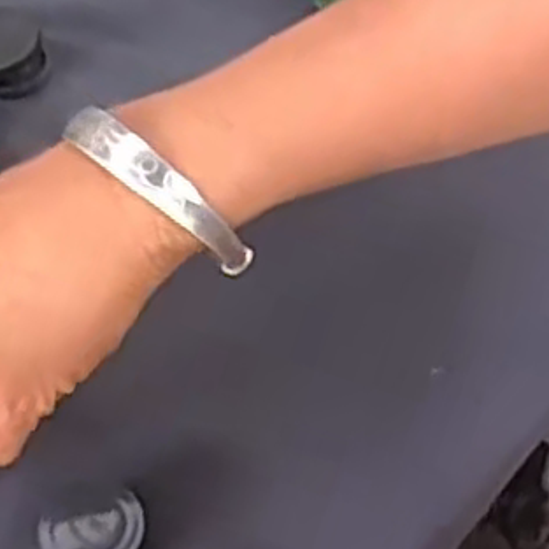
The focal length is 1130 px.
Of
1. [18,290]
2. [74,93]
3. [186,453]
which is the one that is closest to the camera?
[18,290]

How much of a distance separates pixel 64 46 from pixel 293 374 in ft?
0.644

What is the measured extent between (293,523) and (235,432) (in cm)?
3.7

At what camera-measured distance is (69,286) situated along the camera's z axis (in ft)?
1.005

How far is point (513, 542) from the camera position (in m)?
0.468

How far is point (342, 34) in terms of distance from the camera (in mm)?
328

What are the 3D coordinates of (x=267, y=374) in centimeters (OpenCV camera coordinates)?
(-0.2, 3.5, 39.1)

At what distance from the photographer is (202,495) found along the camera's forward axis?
0.371 meters

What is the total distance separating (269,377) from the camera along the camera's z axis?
39.0 centimetres

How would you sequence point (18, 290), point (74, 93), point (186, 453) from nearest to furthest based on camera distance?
point (18, 290) → point (186, 453) → point (74, 93)

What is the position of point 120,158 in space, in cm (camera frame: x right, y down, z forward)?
(-4.2, -3.1, 31.0)

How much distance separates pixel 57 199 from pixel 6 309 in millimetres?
33

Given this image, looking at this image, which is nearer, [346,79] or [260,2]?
[346,79]

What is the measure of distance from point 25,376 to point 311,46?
0.408 feet

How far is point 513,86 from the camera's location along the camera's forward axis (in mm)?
336

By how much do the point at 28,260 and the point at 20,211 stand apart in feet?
0.047

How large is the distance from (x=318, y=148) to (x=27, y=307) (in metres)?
0.092

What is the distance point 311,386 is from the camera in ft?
1.287

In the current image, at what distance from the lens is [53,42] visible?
1.637ft

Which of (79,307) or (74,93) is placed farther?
(74,93)

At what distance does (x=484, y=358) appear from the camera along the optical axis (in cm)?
41.3

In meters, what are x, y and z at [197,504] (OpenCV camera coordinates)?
(-0.025, 0.076, 0.369)

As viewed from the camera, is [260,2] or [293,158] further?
[260,2]
